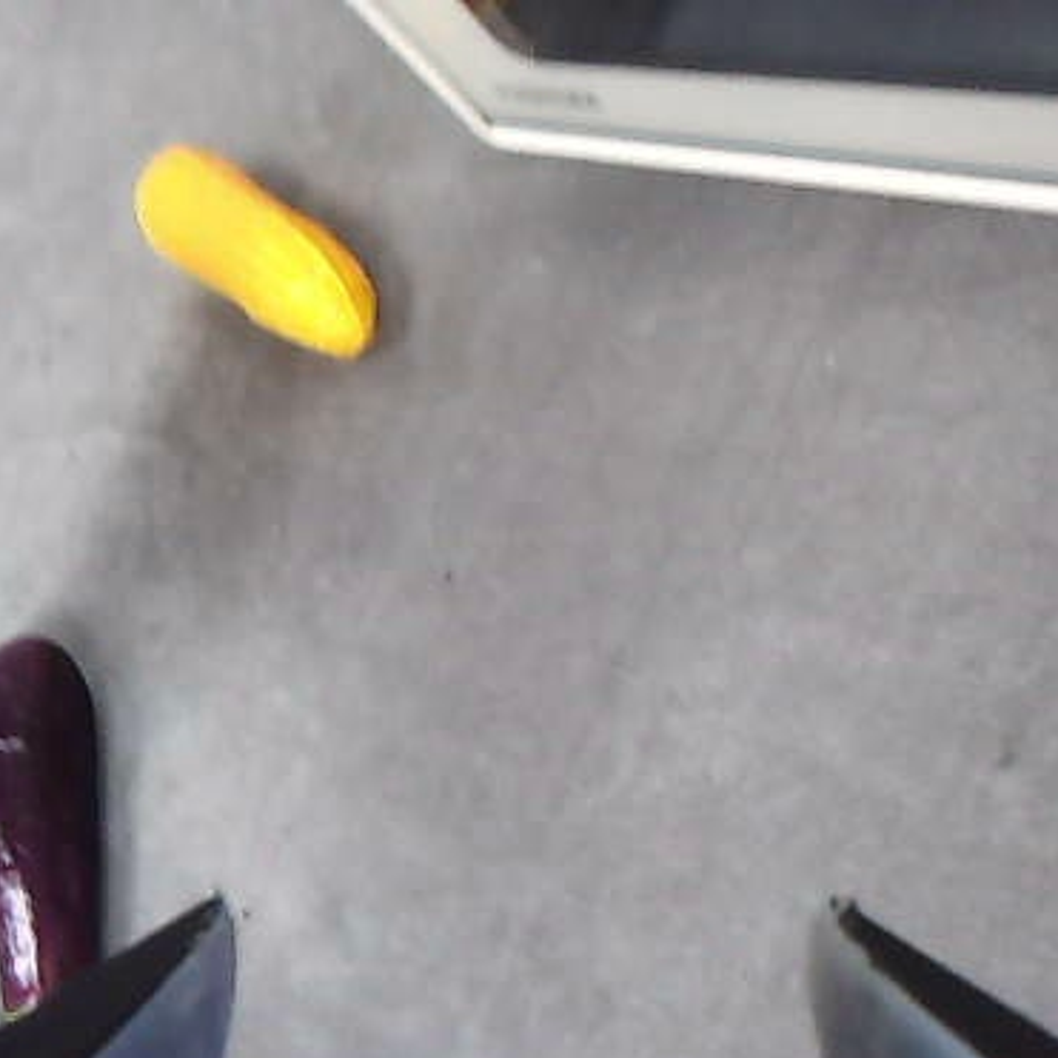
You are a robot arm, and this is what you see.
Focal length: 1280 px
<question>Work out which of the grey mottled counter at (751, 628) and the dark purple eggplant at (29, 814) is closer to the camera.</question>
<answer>Between the dark purple eggplant at (29, 814) and the grey mottled counter at (751, 628), the nearer to the camera turns out to be the grey mottled counter.</answer>
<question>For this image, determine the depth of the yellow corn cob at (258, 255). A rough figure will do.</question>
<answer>The distance from the camera to the yellow corn cob at (258, 255) comes out to 46 cm.</answer>
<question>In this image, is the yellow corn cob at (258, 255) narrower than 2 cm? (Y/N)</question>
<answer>N</answer>
